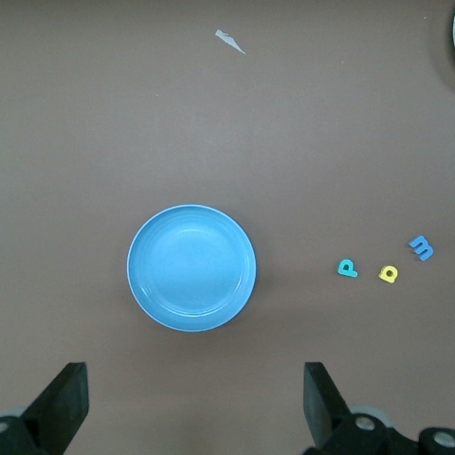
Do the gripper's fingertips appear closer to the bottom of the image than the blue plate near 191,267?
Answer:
yes
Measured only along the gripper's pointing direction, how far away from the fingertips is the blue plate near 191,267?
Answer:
41.6 centimeters
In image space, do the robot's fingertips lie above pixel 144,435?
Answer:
yes
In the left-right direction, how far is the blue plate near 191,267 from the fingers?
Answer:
3.6 centimeters left
